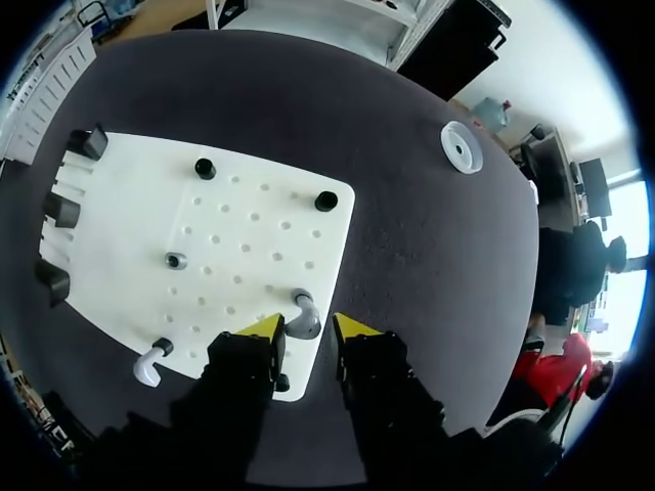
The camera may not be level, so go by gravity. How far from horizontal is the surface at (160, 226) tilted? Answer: 0°
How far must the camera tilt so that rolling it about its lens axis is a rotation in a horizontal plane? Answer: 16°
